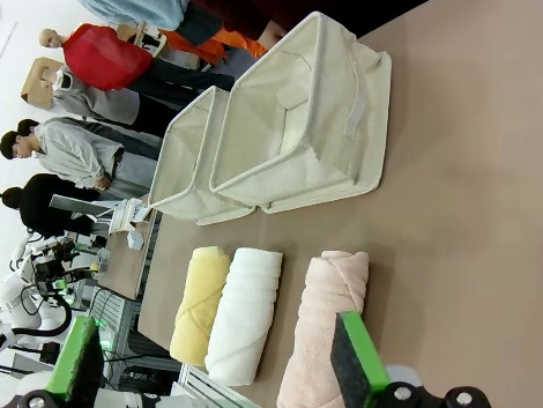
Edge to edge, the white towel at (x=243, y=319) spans 83 millimeters.
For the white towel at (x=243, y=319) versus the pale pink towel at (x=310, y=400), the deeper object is the white towel.
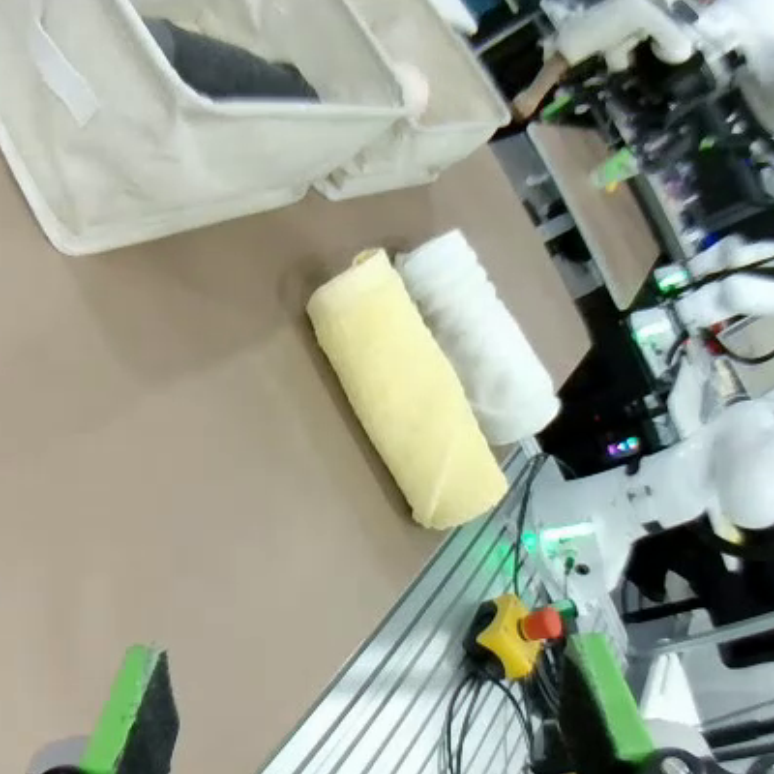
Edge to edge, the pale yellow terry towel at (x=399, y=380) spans 79 millimeters.
